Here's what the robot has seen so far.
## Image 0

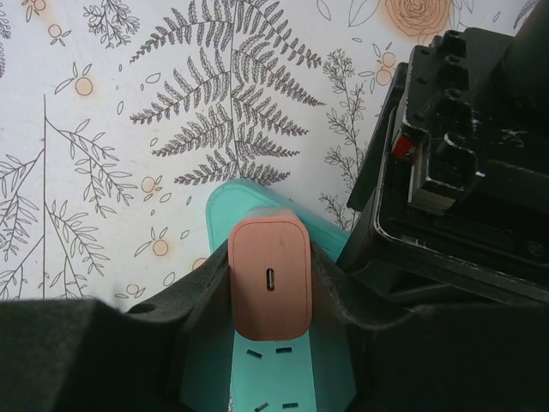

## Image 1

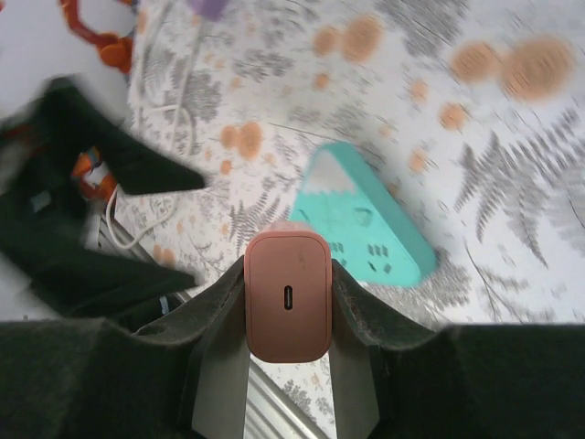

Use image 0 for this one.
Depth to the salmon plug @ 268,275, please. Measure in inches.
4.6
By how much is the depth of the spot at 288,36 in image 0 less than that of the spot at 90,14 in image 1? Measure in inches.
18.0
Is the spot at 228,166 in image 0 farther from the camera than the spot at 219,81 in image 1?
No.
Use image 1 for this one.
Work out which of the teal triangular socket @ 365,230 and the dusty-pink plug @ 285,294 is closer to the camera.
dusty-pink plug
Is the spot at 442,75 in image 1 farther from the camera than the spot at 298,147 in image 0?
Yes.
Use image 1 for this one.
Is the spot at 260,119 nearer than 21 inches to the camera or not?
Yes.
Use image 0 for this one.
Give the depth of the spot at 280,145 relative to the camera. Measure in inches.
7.4
